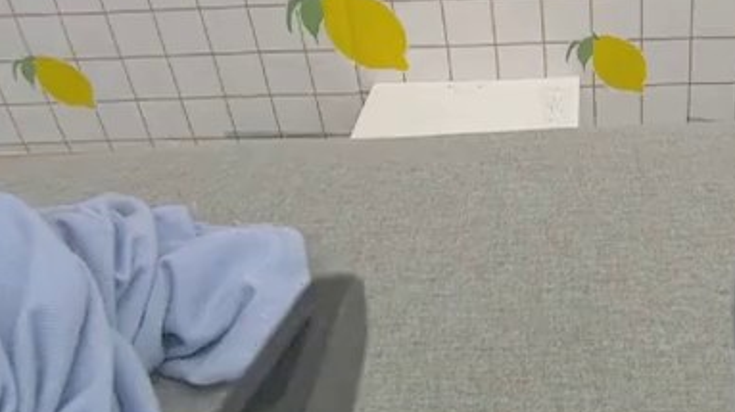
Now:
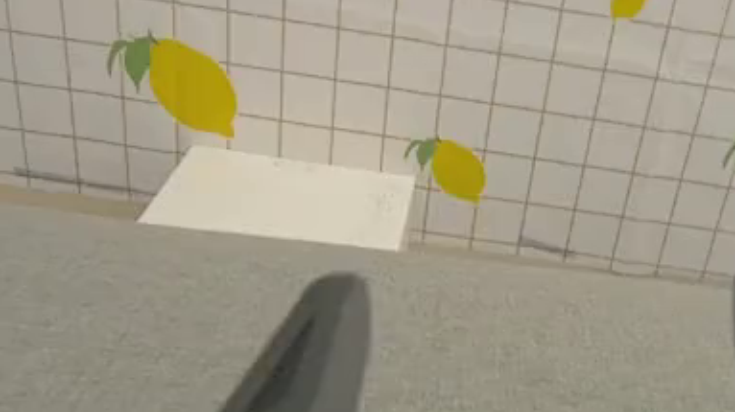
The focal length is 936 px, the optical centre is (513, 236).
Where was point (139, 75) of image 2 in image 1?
[316, 27]
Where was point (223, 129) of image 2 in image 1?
[398, 63]
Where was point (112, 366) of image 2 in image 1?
[381, 246]
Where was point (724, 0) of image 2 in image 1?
out of view
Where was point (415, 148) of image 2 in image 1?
[575, 49]
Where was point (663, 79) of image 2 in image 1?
out of view
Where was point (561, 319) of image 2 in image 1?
out of view
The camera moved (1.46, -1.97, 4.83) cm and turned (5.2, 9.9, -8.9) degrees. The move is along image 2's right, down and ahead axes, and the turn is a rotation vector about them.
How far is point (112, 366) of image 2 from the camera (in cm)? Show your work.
Match in image 1: (381, 246)
Lens distortion: small
Corrected for the turn = (381, 246) rotated by (-5.2, -9.9, 8.9) degrees = (203, 299)
Shift in x = 203 - 112 = 91 px
Pixels from centre = 203 - 513 = -310 px
Depth = (focal length * move right - pixels from centre * move ahead) / shift = (936 * 1.46 - (-310) * 4.83) / 91 = (1366.56 - (-1497.3)) / 91 = 2863.86 / 91 = 31.5 cm
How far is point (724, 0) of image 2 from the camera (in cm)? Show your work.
Match in image 1: out of view, so can't triangulate
Estimated depth ~ 83.7 cm
